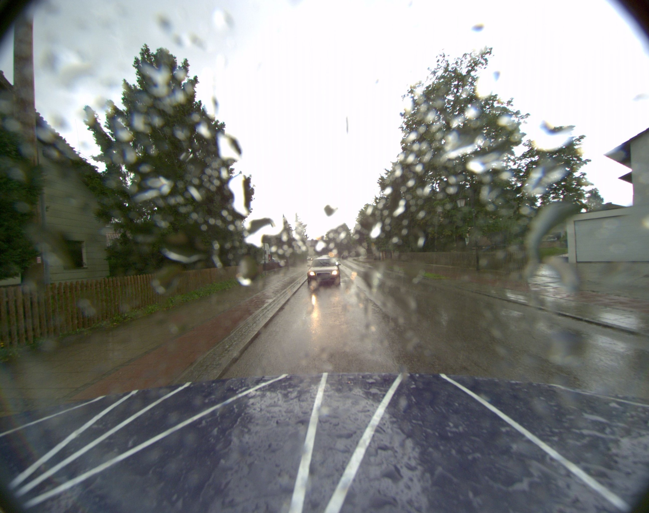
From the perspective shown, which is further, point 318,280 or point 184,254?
point 318,280

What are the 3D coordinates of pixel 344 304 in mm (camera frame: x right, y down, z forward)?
(610, 1509, 7549)

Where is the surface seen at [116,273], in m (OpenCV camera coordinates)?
(-10.92, 0.75, 11.90)

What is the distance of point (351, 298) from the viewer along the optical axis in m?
8.47

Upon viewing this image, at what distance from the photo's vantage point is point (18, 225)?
3876 millimetres

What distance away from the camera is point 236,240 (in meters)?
13.1

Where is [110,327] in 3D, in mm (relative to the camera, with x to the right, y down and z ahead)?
(-4880, 1547, 5168)

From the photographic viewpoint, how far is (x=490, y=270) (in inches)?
479

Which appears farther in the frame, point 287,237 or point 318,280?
point 287,237

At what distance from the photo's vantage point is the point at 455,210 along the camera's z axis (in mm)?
17631

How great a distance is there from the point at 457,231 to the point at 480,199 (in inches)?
135

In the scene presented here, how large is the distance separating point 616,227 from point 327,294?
1432 centimetres

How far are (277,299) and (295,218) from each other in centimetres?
4641

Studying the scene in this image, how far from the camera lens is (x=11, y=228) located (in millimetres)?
3694

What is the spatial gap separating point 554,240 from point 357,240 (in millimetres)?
31085

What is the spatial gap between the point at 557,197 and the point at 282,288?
17.7 meters

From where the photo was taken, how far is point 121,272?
12030 mm

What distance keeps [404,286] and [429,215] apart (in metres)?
10.6

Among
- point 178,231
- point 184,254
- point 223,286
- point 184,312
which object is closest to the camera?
point 184,312

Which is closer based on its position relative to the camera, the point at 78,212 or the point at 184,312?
the point at 184,312

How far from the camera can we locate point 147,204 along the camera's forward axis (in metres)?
9.79

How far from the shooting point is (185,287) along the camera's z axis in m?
8.09

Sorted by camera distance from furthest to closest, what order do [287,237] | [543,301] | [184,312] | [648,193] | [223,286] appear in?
[287,237]
[648,193]
[223,286]
[184,312]
[543,301]
